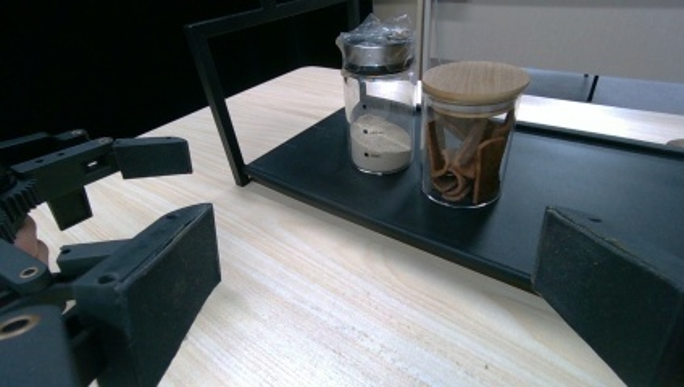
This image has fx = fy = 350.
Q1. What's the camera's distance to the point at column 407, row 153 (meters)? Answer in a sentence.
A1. The range from the camera to the point at column 407, row 153 is 0.301 m.

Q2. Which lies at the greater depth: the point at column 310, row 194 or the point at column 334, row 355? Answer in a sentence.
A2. Comparing how far the point at column 310, row 194 and the point at column 334, row 355 are from the camera, the farther is the point at column 310, row 194.

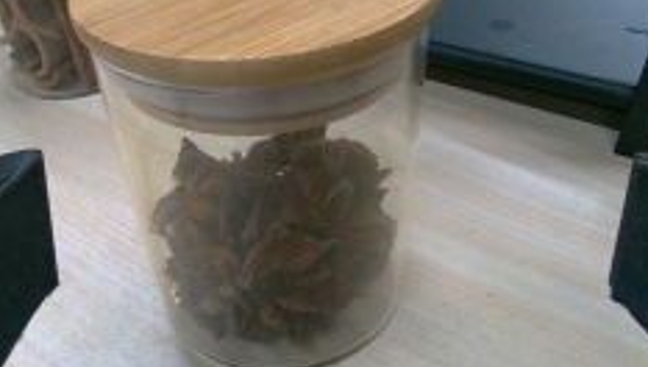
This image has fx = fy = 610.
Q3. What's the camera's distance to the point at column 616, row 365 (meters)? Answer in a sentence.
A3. The range from the camera to the point at column 616, row 365 is 0.146 m.

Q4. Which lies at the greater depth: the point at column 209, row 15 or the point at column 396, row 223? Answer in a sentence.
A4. Comparing how far the point at column 209, row 15 and the point at column 396, row 223 are from the camera, the farther is the point at column 396, row 223.

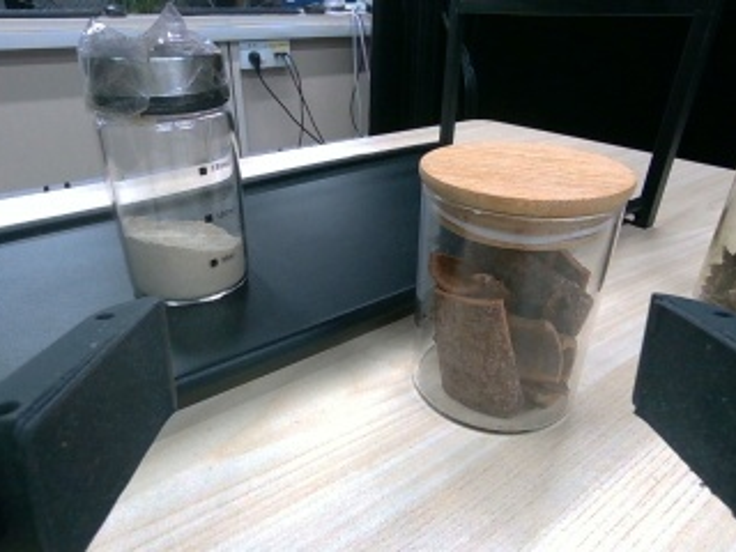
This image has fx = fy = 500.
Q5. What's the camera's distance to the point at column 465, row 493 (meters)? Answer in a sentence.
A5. The range from the camera to the point at column 465, row 493 is 0.155 m.

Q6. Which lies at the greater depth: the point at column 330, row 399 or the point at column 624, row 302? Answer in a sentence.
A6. Comparing how far the point at column 330, row 399 and the point at column 624, row 302 are from the camera, the farther is the point at column 624, row 302.

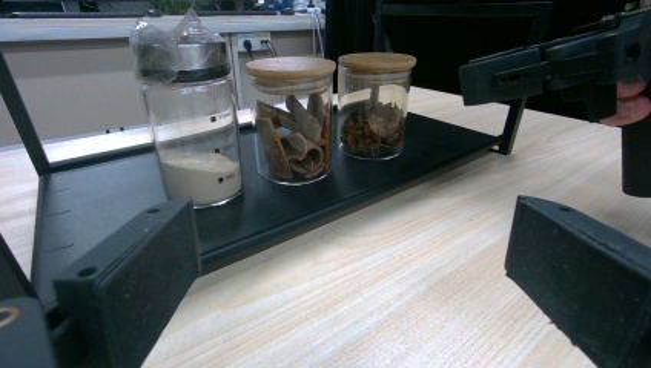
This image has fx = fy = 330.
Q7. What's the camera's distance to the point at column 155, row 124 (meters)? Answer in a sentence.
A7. The range from the camera to the point at column 155, row 124 is 0.206 m.

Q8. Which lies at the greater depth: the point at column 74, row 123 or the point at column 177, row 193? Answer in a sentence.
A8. Comparing how far the point at column 74, row 123 and the point at column 177, row 193 are from the camera, the farther is the point at column 74, row 123.

